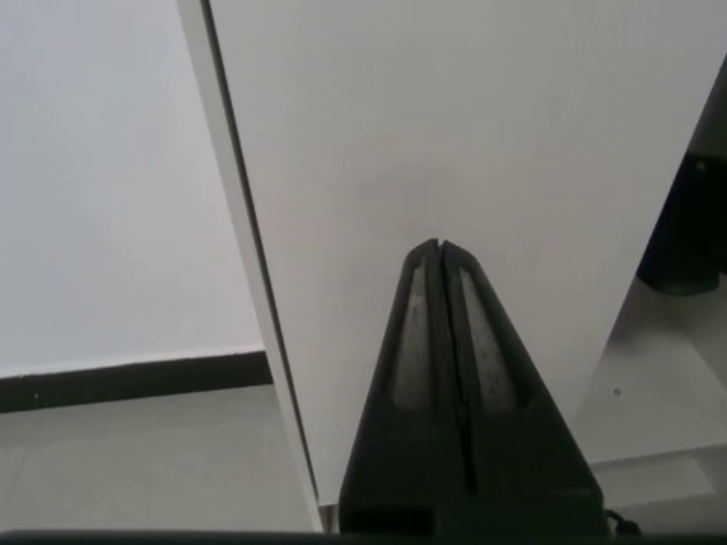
1. Q: distance between the spot at pixel column 529, row 28 and the spot at pixel column 720, row 35? Use inches. Digits only.
4.0
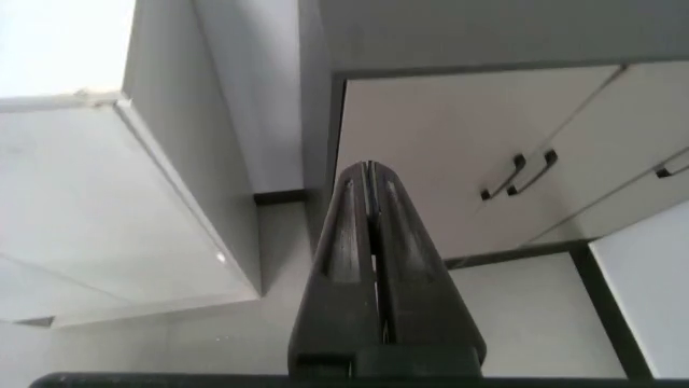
2. Q: distance between the spot at pixel column 366, row 147 and the spot at pixel column 40, row 78? Use inches. Digits only.
12.6
